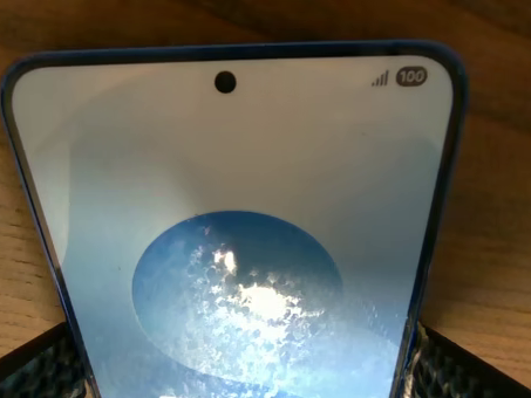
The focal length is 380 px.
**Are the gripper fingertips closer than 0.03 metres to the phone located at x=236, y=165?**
No

